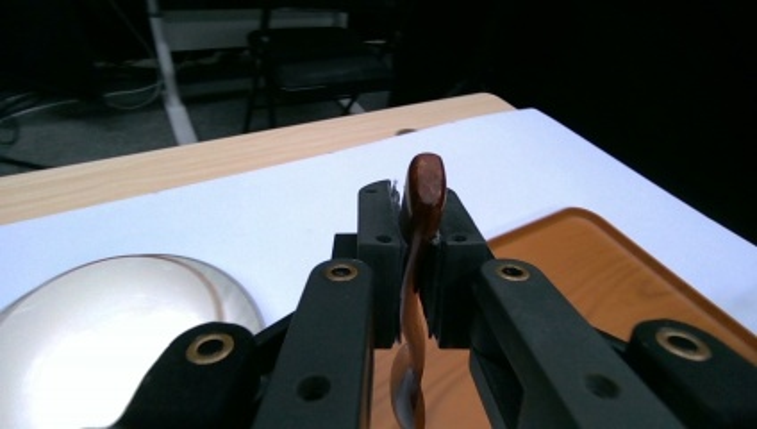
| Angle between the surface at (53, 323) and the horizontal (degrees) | 61 |
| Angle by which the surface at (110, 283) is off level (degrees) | 55 |
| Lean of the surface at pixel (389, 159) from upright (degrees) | 90 |
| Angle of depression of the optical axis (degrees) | 43 |
